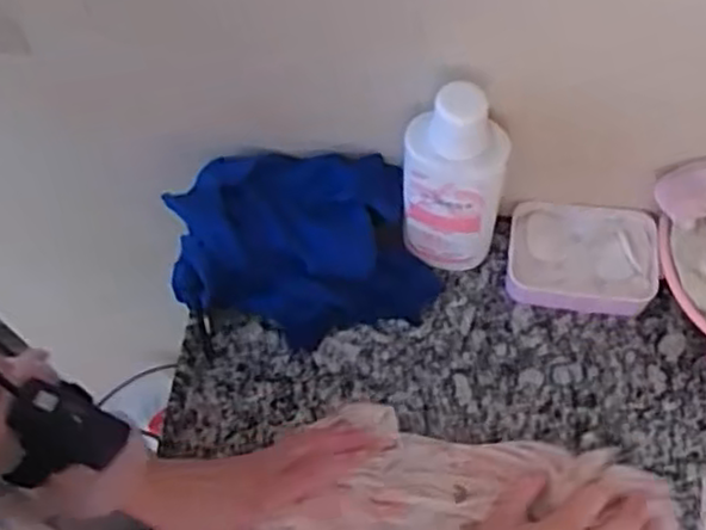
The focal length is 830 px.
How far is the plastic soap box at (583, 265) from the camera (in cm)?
74.6
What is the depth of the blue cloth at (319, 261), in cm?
72.6
